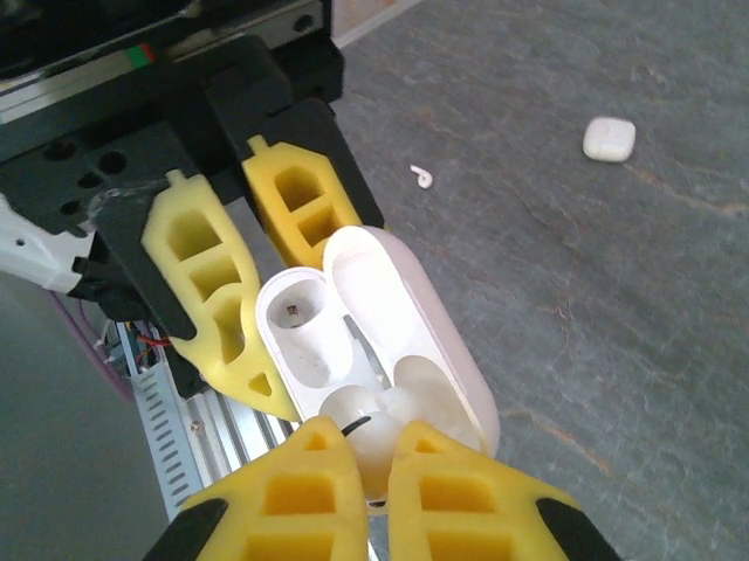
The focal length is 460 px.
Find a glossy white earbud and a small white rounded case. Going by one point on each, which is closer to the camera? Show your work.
Glossy white earbud: at (376, 436), depth ≈ 9.0 cm
Small white rounded case: at (607, 140), depth ≈ 44.0 cm
Comparison: 9.0 < 44.0
Answer: glossy white earbud
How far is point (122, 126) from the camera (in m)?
0.11
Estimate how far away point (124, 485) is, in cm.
43.5
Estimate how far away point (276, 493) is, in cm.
7.1
